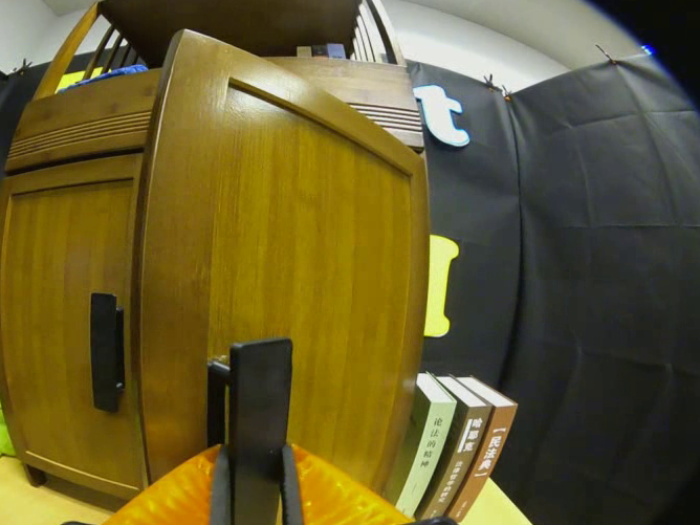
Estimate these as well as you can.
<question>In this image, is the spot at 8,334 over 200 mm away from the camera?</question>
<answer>Yes</answer>
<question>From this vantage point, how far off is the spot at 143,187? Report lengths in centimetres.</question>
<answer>10.9 cm</answer>
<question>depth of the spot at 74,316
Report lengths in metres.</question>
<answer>0.283 m</answer>
